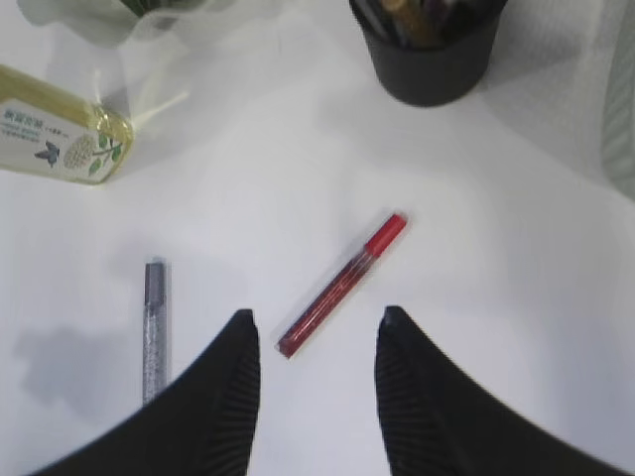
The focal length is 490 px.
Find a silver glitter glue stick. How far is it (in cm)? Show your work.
Position in the image: (154, 328)
Edge pixels: (143, 330), (170, 330)
Size in pixels = 170 - 143 = 27 px
Physical size ≈ 1.9 cm
Distance from the camera = focal length · physical size / size in pixels = 490 · 1.9 / 27 = 34.5 cm
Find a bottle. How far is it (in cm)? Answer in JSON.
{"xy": [60, 139], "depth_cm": 32.6}
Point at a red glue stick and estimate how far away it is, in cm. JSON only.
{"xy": [342, 286], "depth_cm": 33.5}
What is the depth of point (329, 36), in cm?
36.3
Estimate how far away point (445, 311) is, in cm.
32.7
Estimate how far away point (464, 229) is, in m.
0.328
